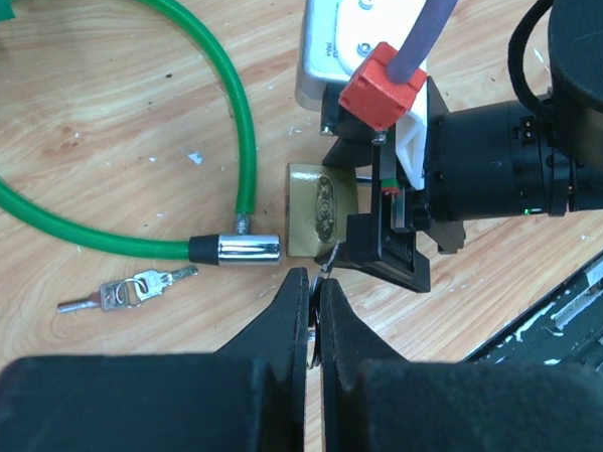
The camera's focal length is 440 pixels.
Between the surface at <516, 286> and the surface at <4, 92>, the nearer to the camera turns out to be the surface at <4, 92>.
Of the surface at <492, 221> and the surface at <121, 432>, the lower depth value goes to the surface at <121, 432>.
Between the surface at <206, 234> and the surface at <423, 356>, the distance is 18 cm.
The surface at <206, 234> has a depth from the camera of 30 cm.
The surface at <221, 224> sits 30 cm from the camera.
